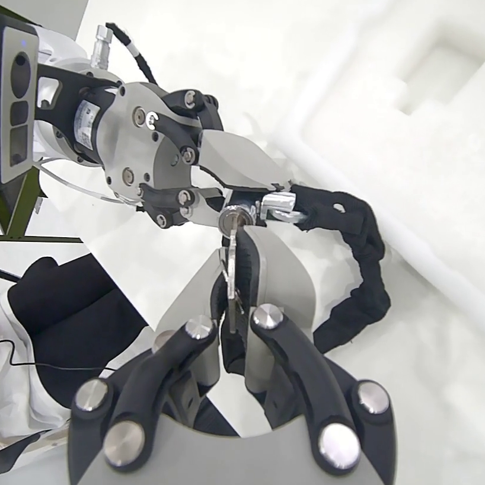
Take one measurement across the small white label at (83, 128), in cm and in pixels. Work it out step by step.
Physical size ≈ 2.9 cm
Edges: (81, 144), (89, 102)
Size in pixels = sqrt((89 - 81)^2 + (144 - 102)^2) = 43 px
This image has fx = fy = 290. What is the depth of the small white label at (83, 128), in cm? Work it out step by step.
Distance from the camera = focal length * physical size / size in pixels = 290 * 2.9 / 43 = 19.6 cm
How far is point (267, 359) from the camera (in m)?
0.088
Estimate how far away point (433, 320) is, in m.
0.212
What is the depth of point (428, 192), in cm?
18.1
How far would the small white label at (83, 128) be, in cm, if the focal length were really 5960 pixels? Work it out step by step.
Distance from the camera = focal length * physical size / size in pixels = 5960 * 2.9 / 43 = 402.0 cm
